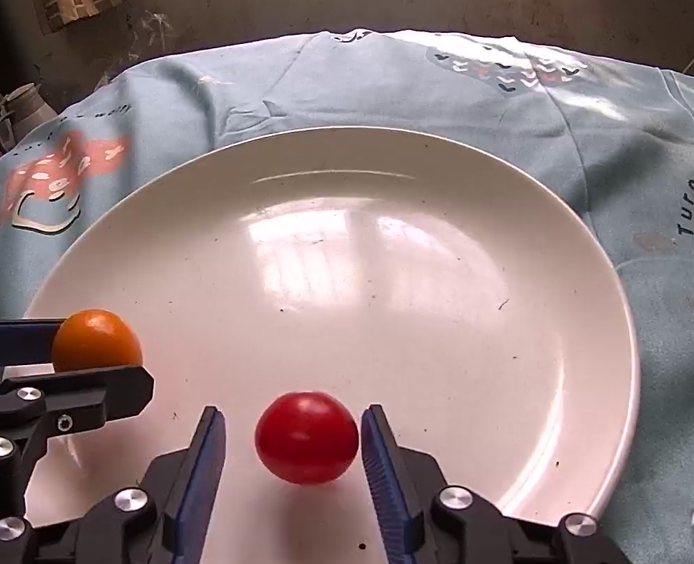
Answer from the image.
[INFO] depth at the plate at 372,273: 0.194 m
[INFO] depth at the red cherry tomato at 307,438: 0.110 m
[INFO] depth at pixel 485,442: 0.132 m
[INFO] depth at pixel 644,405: 0.129 m
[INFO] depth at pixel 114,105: 0.388 m
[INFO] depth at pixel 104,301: 0.190 m
